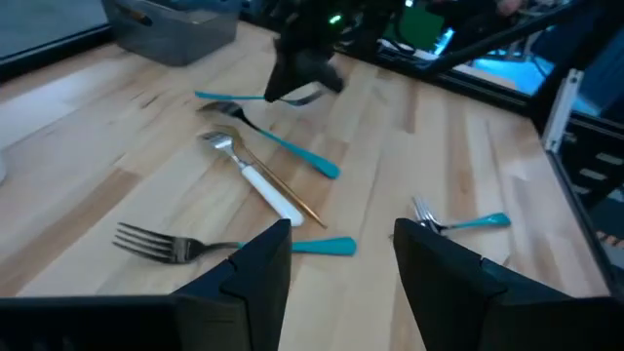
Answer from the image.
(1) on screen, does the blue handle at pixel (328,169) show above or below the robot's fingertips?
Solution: above
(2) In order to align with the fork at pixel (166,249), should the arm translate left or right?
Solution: left
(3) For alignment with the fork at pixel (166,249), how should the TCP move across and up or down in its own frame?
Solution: left: 13.4 cm, down: 8.9 cm
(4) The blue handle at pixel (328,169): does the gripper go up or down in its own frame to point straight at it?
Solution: down
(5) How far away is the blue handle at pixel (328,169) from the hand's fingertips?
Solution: 26.9 cm
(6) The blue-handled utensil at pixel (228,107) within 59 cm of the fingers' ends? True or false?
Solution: true
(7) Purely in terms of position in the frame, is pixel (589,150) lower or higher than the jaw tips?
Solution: higher
